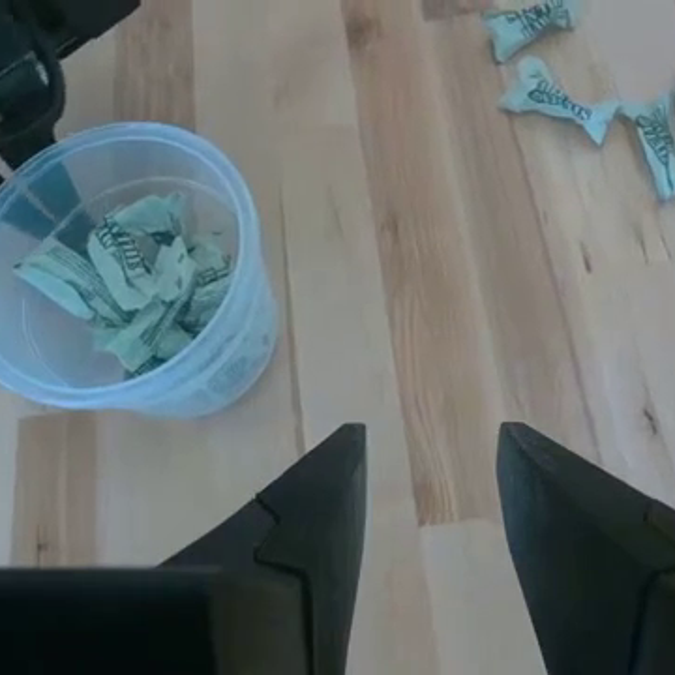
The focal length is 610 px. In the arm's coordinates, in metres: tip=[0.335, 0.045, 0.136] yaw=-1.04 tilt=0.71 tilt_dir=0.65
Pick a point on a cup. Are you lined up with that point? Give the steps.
Cup: pixel (120, 272)
Spot straight below the gripper: (436, 509)
Error right in the image ~ -0.117 m
Error up in the image ~ 0.083 m
Image right, in the arm's axes = (cos(yaw), sin(yaw)) = (cos(-1.04), sin(-1.04)) = (0.506, -0.862)
Image up, in the arm's axes = (-sin(yaw), cos(yaw)) = (0.862, 0.506)
Move = error right * image right + error up * image up = -0.117 * (0.506, -0.862) + 0.083 * (0.862, 0.506) = (0.012, 0.143) m
Target = tip + move = (0.335, 0.045) + (0.012, 0.143) = (0.347, 0.188) m
Length of the move = sqrt(0.012**2 + 0.143**2) = 0.144 m
Lined up (within 0.02 m)? 0.144 >= 0.02, so no
